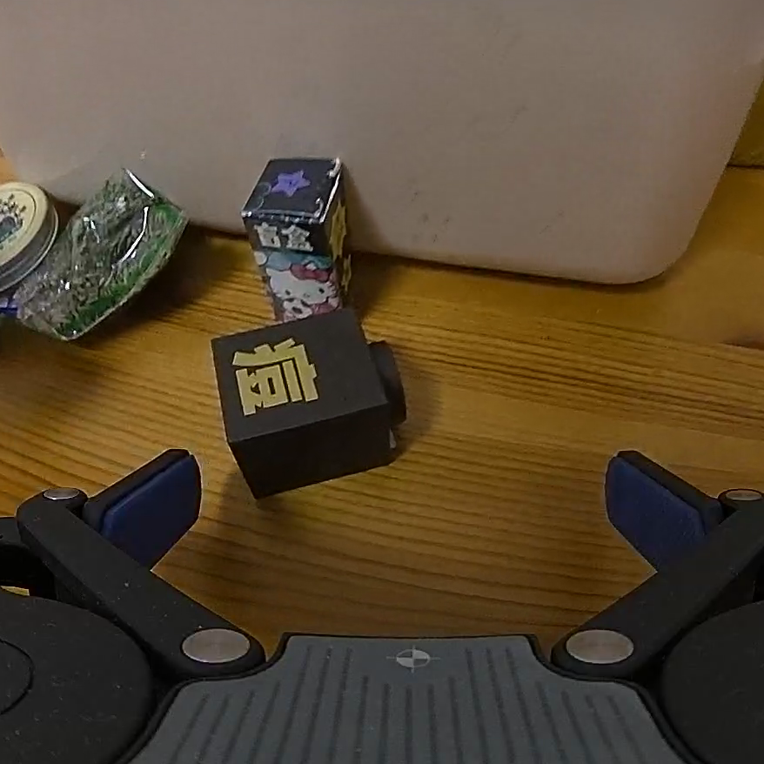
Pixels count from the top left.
Verify: width of the black box at (x=309, y=395) > 100 mm?
A. No
B. Yes
Answer:
A
Find the real distance, not the image one, between the black box at (x=309, y=395) and the small star-printed carton at (x=294, y=215).
A. 47 mm
B. 25 mm
Answer:
A
distance from camera to the small star-printed carton at (x=294, y=215)?
A. 297 mm
B. 166 mm
C. 93 mm
Answer:
B
